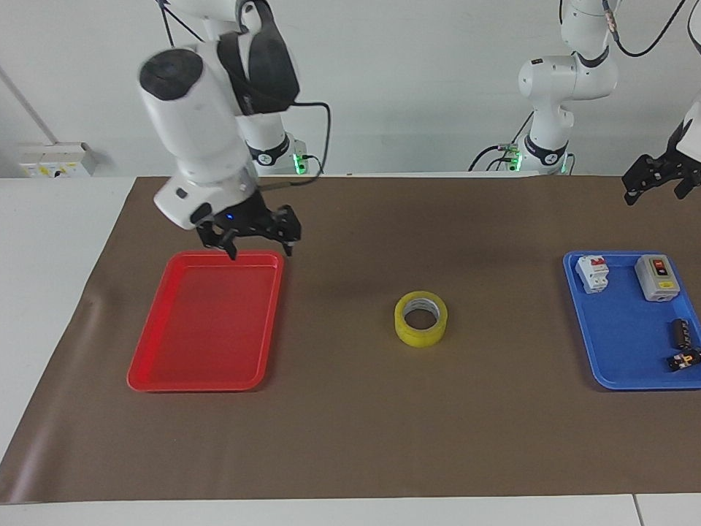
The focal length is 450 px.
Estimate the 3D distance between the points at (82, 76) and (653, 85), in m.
2.146
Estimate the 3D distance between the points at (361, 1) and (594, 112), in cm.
102.6
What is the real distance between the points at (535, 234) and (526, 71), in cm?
41.1
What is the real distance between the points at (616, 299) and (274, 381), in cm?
76.4
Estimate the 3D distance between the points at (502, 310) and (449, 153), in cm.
116.2
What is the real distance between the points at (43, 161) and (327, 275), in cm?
159.8
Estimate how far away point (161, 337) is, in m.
0.939
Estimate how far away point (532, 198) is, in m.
1.206
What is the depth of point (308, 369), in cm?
91.6
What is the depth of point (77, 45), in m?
1.537
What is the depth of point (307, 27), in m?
1.518
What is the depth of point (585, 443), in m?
0.840
